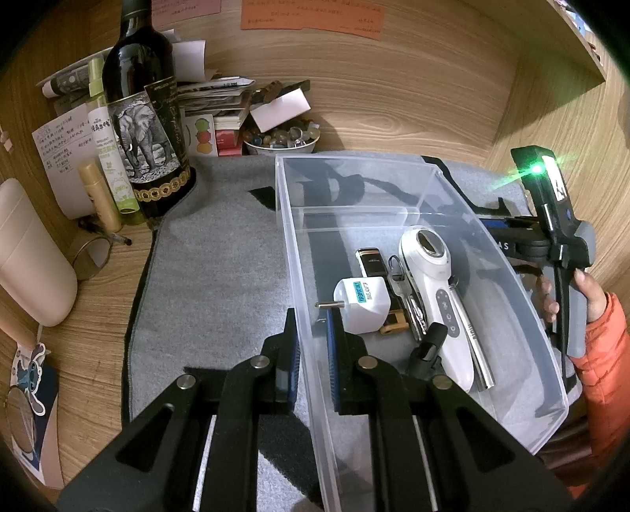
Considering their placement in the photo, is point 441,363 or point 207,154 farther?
point 207,154

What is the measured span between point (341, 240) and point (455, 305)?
12.5 centimetres

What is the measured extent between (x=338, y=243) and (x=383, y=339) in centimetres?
10.3

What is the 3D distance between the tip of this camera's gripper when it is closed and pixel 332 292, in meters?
0.069

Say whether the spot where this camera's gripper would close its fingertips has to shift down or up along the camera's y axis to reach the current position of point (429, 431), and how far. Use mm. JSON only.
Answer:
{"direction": "down", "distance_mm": 19}

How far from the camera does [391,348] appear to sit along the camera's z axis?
0.169m

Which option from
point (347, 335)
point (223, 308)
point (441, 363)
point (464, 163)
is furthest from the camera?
point (464, 163)

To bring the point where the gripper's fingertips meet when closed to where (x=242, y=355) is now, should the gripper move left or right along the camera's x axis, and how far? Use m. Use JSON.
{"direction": "left", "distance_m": 0.052}

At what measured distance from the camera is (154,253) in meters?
0.197

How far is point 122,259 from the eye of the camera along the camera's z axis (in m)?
0.208

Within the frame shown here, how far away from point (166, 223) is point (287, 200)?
0.139m

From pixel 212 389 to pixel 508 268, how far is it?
0.196 m

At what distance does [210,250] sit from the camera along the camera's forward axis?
21.2cm

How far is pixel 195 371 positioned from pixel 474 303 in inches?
9.18

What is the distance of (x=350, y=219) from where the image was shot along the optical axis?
25.3cm

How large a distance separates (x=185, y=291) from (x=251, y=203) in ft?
0.389

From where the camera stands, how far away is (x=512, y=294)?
0.136 metres

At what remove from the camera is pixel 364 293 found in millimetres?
153

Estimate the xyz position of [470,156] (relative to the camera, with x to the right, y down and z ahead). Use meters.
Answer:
(0.348, -0.221, 0.428)

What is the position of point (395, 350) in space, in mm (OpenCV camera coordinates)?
(62, 73, 169)

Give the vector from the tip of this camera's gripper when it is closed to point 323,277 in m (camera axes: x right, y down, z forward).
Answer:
(0.008, -0.015, 0.077)

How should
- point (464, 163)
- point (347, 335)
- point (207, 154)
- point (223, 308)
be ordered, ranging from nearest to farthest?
point (347, 335) → point (223, 308) → point (207, 154) → point (464, 163)

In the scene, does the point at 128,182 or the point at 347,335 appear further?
the point at 128,182

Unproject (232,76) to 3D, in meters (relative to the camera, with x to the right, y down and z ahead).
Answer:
(-0.123, -0.265, 0.272)

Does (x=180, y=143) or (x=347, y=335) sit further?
(x=180, y=143)

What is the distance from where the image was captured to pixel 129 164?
0.530 feet

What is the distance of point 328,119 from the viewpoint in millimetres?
356
